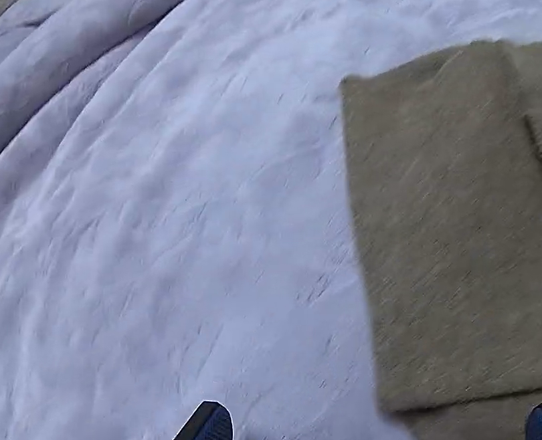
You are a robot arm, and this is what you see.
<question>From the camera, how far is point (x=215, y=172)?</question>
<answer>approx. 21.3 centimeters</answer>
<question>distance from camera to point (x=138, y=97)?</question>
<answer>approx. 29.5 centimeters</answer>
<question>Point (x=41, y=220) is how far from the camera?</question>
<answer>approx. 27.2 centimeters</answer>
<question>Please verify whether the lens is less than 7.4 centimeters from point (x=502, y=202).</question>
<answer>nope</answer>
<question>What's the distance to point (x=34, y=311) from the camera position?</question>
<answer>approx. 22.2 centimeters</answer>
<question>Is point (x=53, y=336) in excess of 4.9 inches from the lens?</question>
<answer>yep</answer>
